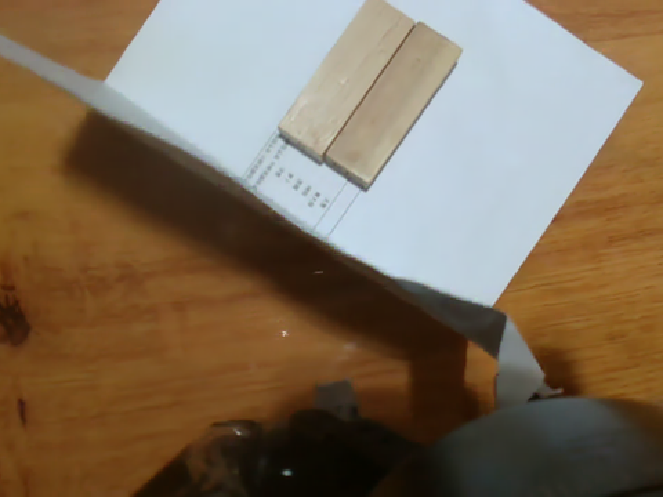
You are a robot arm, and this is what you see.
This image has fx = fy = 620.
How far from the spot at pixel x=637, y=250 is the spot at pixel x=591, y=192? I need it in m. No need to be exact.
0.03 m
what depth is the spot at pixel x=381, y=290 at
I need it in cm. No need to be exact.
29 cm
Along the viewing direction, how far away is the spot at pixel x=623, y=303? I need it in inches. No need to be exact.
12 in
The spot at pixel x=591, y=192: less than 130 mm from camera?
No
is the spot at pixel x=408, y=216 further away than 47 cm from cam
No
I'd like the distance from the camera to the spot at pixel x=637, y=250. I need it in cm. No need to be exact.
30 cm
